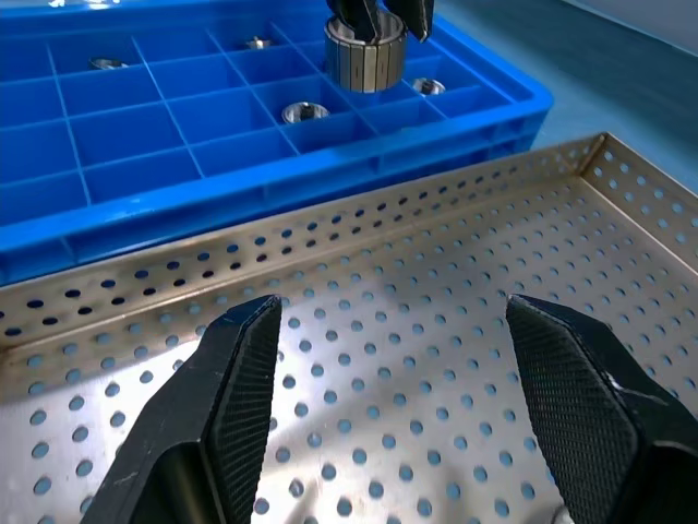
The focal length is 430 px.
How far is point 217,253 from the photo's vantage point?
21.3 cm

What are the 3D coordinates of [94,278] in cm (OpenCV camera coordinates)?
(-10.9, 0.8, 18.7)

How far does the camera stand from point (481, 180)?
278 millimetres

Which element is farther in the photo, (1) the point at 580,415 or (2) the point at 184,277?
(2) the point at 184,277

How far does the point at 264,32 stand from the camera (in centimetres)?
37.3

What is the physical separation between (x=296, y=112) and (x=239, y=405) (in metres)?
0.260

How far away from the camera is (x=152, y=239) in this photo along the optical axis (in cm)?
19.9

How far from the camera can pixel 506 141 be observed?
288 millimetres

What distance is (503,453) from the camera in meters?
0.192

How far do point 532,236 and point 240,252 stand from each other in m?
0.187

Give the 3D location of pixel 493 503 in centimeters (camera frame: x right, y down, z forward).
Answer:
(6.3, 10.2, 17.6)

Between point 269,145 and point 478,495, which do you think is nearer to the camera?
point 478,495

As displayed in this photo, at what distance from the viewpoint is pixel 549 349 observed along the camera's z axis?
84 mm

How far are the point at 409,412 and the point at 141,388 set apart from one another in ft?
0.396

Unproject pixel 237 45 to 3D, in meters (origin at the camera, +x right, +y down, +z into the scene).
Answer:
(-0.090, -0.185, 0.367)

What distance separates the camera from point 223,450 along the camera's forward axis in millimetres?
62

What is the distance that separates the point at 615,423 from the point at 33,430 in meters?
0.204

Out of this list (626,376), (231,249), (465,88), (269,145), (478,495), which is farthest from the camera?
(465,88)

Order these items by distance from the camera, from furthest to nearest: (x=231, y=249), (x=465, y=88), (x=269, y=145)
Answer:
(x=465, y=88)
(x=269, y=145)
(x=231, y=249)

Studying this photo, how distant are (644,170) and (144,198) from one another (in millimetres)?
316

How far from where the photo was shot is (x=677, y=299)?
0.845 feet

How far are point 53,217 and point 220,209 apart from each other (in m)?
0.068
